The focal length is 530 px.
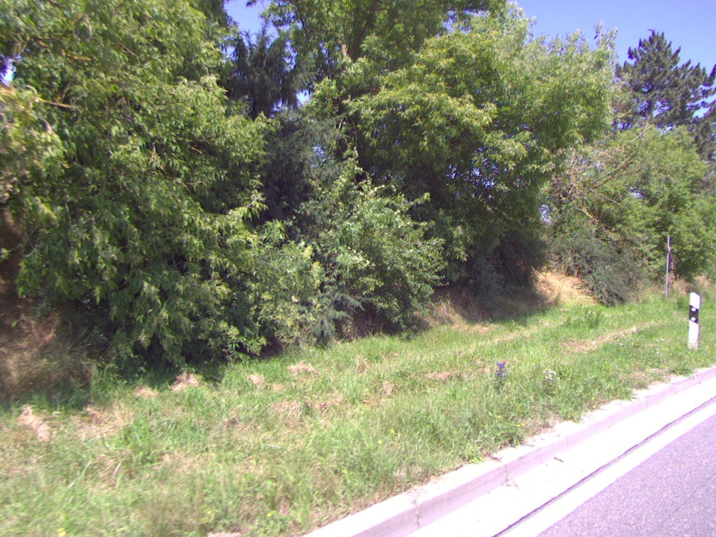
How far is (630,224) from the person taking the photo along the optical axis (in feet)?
73.9

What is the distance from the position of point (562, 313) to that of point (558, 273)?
4.59 m

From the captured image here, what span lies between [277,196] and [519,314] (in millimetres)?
8092

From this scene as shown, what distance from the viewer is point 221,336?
7.84 m

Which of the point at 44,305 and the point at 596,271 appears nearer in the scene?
the point at 44,305

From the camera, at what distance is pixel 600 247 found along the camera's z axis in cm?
1973

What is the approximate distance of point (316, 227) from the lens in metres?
9.83

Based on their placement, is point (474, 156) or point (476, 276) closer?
point (474, 156)

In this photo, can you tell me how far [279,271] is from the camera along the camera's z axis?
825 cm

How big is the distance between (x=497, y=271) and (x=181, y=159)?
9.64m

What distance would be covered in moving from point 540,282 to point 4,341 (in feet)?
52.4

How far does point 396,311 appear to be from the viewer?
35.4 feet

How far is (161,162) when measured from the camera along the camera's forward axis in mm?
6985

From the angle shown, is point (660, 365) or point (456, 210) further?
point (456, 210)

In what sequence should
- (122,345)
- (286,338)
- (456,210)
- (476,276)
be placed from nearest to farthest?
(122,345), (286,338), (456,210), (476,276)

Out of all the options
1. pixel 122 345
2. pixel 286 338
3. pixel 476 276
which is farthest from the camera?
pixel 476 276

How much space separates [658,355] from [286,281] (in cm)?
586

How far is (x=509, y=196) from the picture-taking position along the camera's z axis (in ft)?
40.5

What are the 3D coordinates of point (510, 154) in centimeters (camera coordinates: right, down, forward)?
(308, -224, 1115)

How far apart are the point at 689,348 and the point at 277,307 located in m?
6.31

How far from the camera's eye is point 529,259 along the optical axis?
1582 centimetres

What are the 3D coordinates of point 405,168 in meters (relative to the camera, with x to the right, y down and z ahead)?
(1.16, -2.40, 13.44)

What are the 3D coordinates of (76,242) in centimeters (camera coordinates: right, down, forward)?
(-289, -25, 525)
